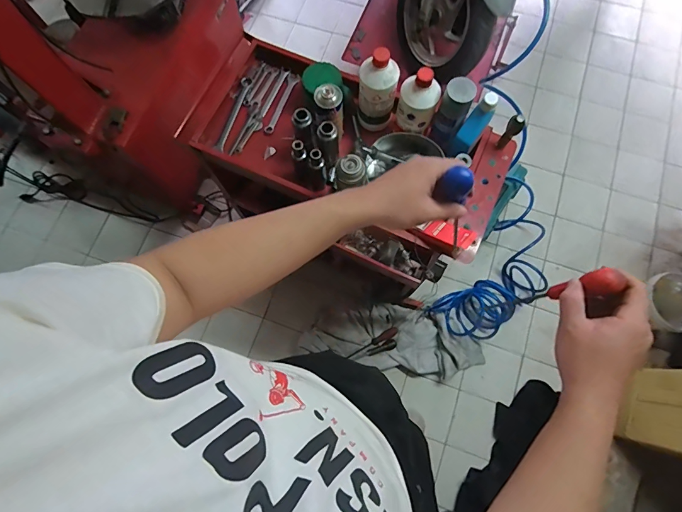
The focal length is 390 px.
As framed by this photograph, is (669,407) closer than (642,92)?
Yes

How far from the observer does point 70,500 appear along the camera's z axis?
171 mm

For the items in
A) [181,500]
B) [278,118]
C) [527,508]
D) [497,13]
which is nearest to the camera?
[181,500]

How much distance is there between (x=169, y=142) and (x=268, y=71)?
619 mm

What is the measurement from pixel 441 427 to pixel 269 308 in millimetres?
807

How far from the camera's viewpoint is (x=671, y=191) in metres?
1.780

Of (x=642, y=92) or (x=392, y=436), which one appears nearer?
(x=392, y=436)

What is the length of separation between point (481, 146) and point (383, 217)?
0.629 m

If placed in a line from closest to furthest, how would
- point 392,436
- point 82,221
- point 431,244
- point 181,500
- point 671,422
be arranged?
point 181,500 < point 392,436 < point 431,244 < point 671,422 < point 82,221

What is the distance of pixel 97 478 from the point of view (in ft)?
0.601

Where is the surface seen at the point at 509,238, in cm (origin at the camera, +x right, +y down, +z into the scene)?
(70.6, -7.6, 164.3)

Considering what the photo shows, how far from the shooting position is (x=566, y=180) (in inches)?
70.66

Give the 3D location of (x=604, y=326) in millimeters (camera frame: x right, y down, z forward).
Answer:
(272, 73, 404)

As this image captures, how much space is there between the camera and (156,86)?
119.0 centimetres

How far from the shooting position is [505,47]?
6.131 ft

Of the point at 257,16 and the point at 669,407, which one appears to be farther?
the point at 257,16

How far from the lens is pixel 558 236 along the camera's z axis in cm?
168.9

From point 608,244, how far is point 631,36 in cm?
124.5

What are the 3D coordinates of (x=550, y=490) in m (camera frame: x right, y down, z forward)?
(0.200, 0.223, 0.373)

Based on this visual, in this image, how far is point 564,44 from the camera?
2.005m

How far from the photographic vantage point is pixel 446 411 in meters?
1.490

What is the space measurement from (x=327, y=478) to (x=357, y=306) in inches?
48.54

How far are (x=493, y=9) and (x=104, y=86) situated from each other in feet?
4.220
